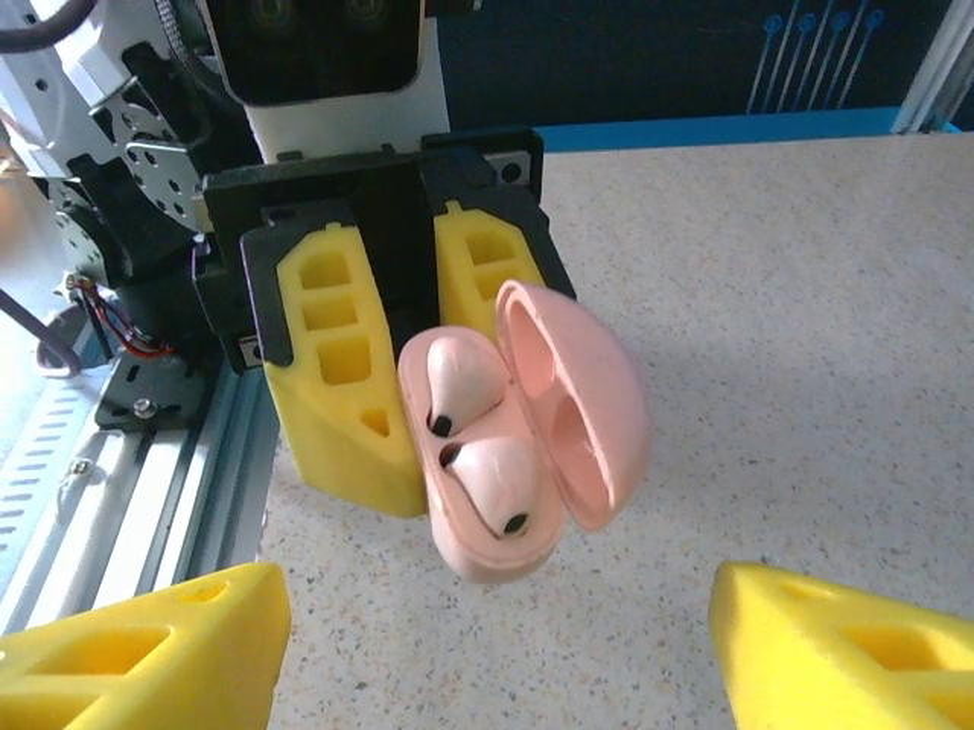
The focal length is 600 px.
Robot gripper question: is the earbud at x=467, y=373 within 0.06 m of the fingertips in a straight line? yes
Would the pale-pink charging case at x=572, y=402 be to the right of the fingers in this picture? yes
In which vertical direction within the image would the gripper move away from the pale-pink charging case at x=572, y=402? down
